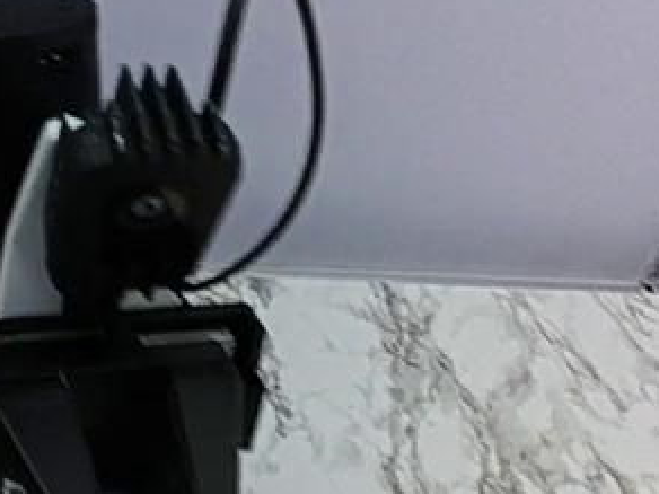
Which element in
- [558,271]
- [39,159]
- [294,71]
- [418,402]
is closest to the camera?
[39,159]

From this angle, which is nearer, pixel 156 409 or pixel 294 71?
pixel 156 409

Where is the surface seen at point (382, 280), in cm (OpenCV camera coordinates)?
(5.0, 3.2, 73.5)

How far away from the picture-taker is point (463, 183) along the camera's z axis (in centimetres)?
77.2

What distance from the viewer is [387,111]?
706mm

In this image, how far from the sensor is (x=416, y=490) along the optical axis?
54.4 centimetres

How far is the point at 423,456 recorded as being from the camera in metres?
0.571

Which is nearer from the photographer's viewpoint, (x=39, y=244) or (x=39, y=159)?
(x=39, y=159)

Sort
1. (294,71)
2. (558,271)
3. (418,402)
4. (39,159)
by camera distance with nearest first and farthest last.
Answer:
(39,159) → (418,402) → (294,71) → (558,271)

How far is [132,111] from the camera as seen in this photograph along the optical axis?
0.145 metres

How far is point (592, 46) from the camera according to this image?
0.706m

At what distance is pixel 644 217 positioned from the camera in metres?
0.850

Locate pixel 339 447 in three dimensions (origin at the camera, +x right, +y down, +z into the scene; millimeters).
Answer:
(9, 147, 562)

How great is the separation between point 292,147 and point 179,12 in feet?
0.540

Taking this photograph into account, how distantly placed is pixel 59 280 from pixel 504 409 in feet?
1.702

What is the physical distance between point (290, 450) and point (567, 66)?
441mm

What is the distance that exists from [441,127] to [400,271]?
16.9 centimetres

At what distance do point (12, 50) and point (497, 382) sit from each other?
0.531 metres

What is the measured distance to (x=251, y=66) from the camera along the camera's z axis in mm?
650

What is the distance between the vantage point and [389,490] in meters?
0.541

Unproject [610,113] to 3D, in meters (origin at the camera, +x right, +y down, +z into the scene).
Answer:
(0.289, -0.134, 0.757)

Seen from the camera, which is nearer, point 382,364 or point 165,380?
point 165,380

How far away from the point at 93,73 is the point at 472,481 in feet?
1.442
